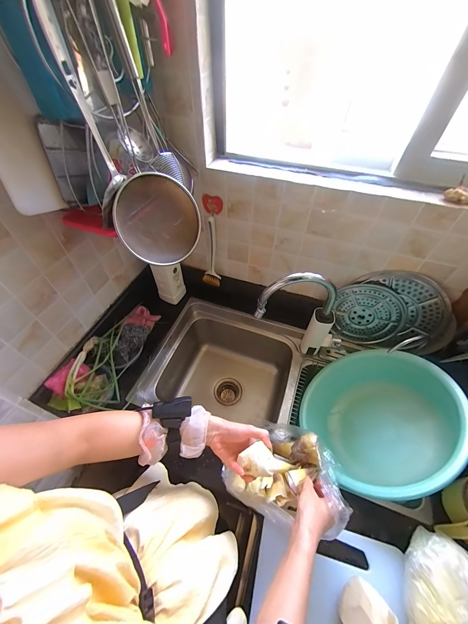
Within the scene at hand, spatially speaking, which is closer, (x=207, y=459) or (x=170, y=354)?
(x=207, y=459)

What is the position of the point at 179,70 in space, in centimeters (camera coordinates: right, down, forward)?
(-11.1, -48.6, 49.5)

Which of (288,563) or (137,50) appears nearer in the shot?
(288,563)

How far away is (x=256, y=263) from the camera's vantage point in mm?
802

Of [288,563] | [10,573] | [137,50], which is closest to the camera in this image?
[10,573]

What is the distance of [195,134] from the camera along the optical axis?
57.9 centimetres

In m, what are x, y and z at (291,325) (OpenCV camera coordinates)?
(0.203, 0.048, 0.867)

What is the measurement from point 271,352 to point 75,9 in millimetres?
1011

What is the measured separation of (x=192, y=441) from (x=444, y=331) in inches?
29.08

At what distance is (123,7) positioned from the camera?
1.194 ft

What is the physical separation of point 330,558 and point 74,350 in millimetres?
775

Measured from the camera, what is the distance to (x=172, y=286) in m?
0.86

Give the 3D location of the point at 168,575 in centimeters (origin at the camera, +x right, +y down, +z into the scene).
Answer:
(-8.7, 35.0, 32.6)

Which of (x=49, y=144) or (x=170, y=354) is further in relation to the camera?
(x=170, y=354)

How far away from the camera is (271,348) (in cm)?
107.3

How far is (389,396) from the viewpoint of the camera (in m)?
0.70

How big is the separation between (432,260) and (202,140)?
62.1 cm

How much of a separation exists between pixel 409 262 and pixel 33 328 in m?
0.92

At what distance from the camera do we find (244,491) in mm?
529

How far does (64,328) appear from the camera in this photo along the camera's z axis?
2.120 feet

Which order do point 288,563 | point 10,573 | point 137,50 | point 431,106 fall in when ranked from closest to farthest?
point 10,573
point 288,563
point 137,50
point 431,106

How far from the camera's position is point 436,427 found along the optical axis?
612 mm
